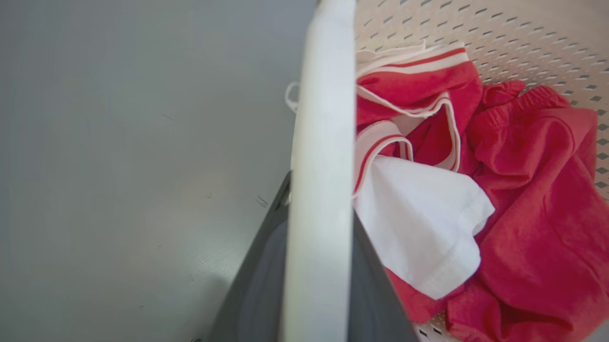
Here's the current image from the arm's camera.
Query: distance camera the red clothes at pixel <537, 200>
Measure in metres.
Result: The depth is 0.133 meters.
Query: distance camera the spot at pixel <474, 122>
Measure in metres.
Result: The depth is 0.158 meters.
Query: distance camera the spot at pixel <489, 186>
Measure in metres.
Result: The depth is 0.144 meters.
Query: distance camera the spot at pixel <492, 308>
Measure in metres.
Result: The depth is 0.133 meters.
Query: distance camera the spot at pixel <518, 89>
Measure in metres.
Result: The depth is 0.160 meters.
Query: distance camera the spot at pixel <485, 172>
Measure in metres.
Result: The depth is 0.152 meters.
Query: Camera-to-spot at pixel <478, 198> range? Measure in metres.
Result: Looks like 0.134 meters.
